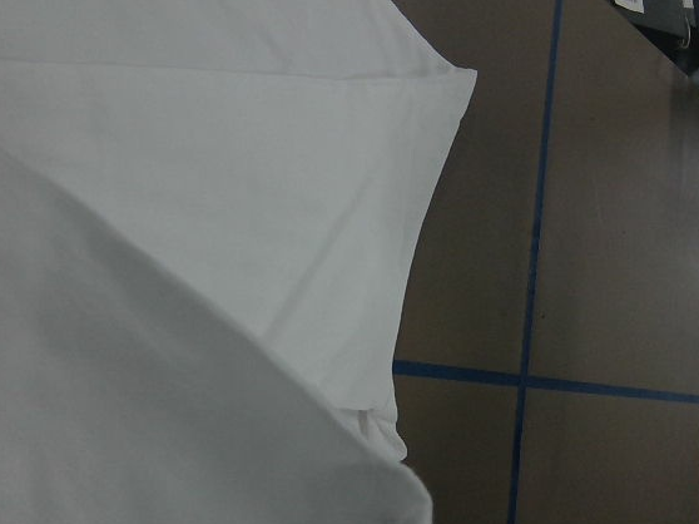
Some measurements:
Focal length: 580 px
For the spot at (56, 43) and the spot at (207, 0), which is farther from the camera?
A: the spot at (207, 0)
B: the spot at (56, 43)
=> A
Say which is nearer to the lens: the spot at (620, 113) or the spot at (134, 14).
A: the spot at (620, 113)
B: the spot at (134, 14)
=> B
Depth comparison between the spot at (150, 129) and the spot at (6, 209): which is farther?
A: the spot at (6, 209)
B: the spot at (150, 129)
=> B
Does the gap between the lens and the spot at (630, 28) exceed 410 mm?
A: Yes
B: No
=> A
